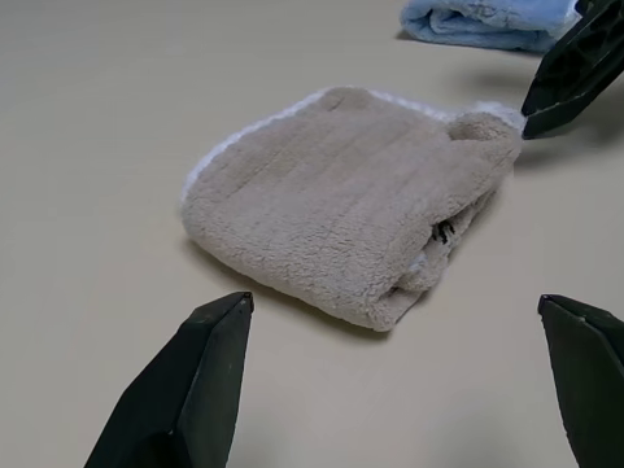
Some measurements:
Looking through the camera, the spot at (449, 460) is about 174mm away.
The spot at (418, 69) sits 468mm from the camera.
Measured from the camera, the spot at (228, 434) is 100mm away.
